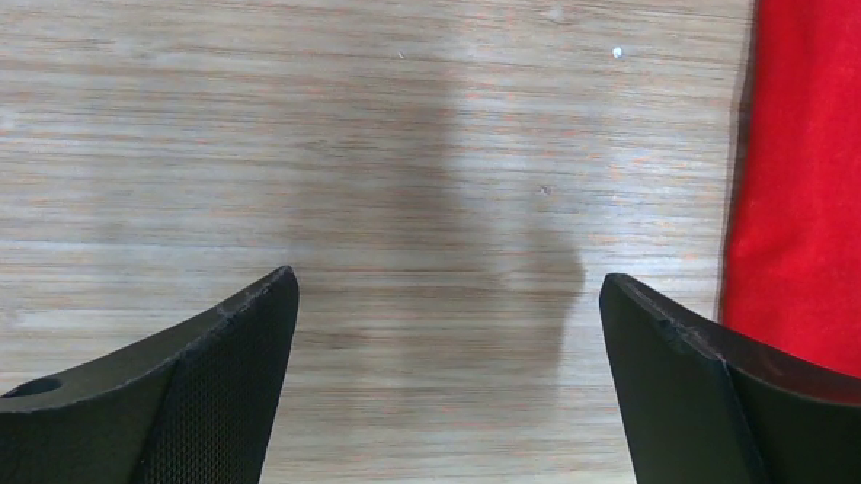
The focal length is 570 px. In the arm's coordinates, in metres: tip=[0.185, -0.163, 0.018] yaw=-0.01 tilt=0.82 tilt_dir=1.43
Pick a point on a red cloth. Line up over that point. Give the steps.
Red cloth: at (829, 253)
Where the gripper would land: (449, 283)
Gap right in the picture ≈ 0.115 m
Gap up in the picture ≈ 0.007 m
Picture right, in the arm's axes = (cos(yaw), sin(yaw)) = (cos(-0.01), sin(-0.01)) = (1.000, -0.010)
Picture up, in the arm's axes = (-sin(yaw), cos(yaw)) = (0.010, 1.000)
Move = gap right × picture right + gap up × picture up = 0.115 × (1.000, -0.010) + 0.007 × (0.010, 1.000) = (0.115, 0.006) m
Goal = tip + move = (0.185, -0.163) + (0.115, 0.006) = (0.300, -0.157) m
Length of the move = √(0.115² + 0.006²) = 0.115 m
Lined up to begin with (within 0.02 m)? 0.115 ≥ 0.02, so no
